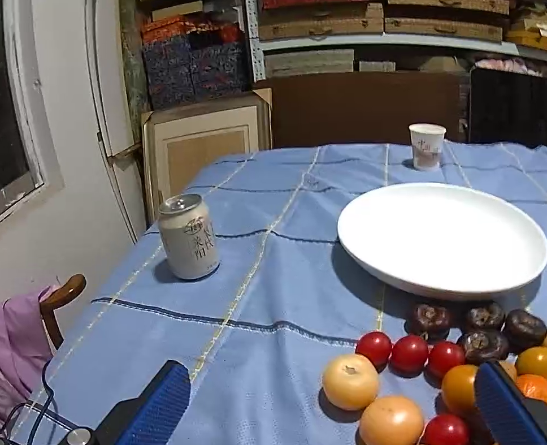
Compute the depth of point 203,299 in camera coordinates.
14.8 inches
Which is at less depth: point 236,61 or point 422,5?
point 422,5
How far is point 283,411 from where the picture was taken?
9.2 inches
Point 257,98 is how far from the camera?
58.2 inches
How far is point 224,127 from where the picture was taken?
60.1 inches
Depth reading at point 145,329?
13.5 inches
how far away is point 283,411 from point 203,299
6.9 inches
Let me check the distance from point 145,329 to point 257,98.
51.7 inches
